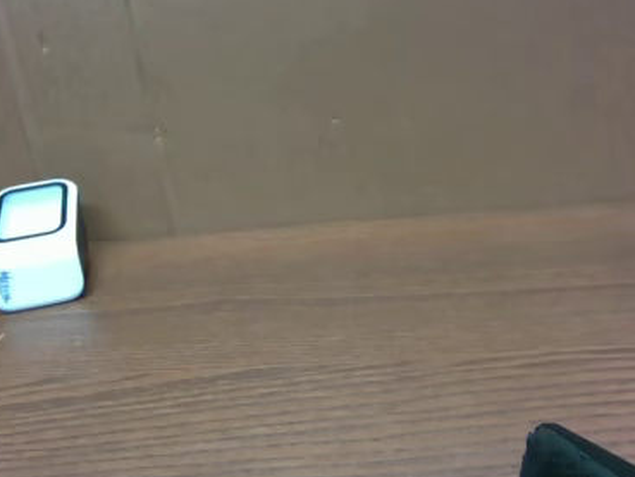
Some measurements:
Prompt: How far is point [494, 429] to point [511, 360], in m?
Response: Straight line: 0.071 metres.

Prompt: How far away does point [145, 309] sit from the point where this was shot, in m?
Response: That's 0.493 metres.

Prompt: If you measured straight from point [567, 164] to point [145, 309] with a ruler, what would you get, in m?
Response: About 0.454 metres.

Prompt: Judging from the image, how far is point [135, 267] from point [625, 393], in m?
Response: I'd say 0.440 metres.

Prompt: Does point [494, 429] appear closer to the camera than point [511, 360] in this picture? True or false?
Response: true

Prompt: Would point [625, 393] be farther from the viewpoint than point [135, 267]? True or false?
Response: false

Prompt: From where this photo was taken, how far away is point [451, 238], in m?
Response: Close to 0.577 metres.

